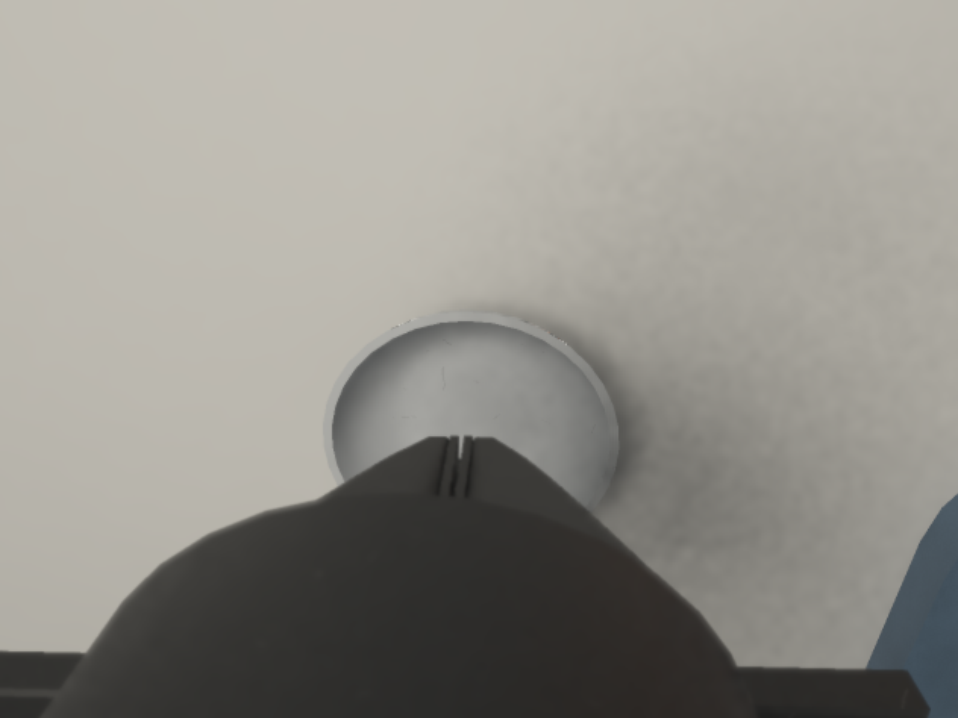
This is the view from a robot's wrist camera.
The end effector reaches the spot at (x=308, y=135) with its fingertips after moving 5.8 cm left, 3.9 cm up and 13.2 cm forward.
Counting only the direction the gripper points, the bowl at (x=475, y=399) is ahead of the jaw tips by 13.4 cm.
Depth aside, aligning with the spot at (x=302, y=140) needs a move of 6.0 cm left and 3.8 cm up.
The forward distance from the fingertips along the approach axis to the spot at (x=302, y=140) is 13.2 cm.
